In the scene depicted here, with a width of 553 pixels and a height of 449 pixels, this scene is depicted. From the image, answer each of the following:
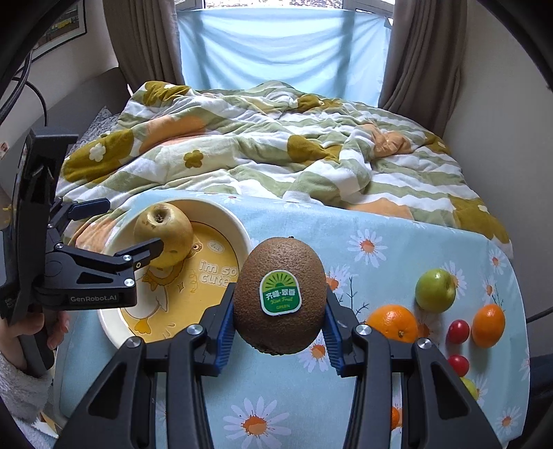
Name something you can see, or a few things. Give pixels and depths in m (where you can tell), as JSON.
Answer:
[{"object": "mandarin", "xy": [488, 325]}, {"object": "plate", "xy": [226, 216], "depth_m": 0.233}, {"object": "striped duvet", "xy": [277, 155], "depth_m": 0.617}, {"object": "blue daisy tablecloth", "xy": [346, 249], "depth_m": 0.250}, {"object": "green apple", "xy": [434, 290], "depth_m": 0.172}, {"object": "brown kiwi", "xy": [277, 256], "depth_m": 0.103}]

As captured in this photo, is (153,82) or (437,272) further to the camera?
(153,82)

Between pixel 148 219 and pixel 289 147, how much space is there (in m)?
0.51

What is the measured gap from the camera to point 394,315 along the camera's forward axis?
6.35 inches

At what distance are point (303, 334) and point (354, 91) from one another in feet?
4.87

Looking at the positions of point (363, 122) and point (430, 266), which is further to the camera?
point (363, 122)

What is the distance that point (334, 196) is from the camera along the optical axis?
1.559ft

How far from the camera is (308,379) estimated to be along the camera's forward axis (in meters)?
0.17

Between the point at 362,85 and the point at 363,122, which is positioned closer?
the point at 363,122

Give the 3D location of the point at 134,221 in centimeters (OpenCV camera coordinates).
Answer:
(-18.6, -2.0, 23.3)

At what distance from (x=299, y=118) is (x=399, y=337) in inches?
35.39

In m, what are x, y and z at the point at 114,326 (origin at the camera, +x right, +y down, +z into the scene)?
(-0.176, 0.098, 0.165)

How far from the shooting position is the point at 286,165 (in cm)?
61.9

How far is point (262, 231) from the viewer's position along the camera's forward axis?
10.37 inches

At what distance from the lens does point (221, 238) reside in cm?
24.7

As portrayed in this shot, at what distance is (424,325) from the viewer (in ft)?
0.62

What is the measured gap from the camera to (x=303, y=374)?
0.17 m

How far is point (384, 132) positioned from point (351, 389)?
0.92 meters
